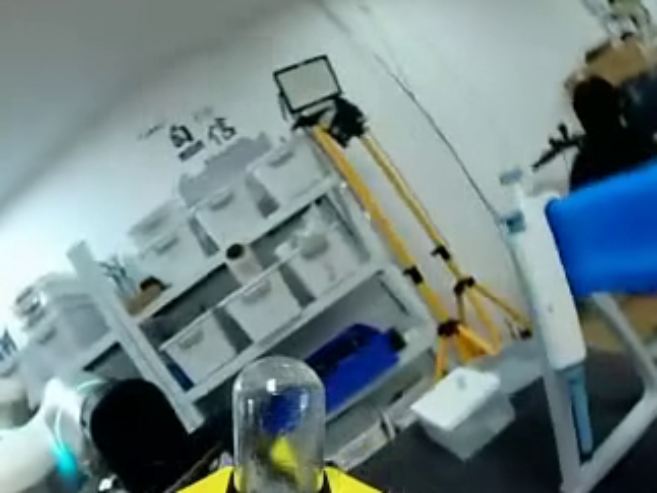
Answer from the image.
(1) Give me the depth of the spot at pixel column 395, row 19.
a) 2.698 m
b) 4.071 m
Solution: a)
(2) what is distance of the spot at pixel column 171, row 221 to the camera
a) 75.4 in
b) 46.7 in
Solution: a)
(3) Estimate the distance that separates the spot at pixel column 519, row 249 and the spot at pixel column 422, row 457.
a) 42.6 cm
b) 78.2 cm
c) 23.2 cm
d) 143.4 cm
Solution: a)
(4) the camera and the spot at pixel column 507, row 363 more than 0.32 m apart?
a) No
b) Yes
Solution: b)
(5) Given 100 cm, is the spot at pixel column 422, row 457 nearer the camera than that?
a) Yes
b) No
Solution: a)
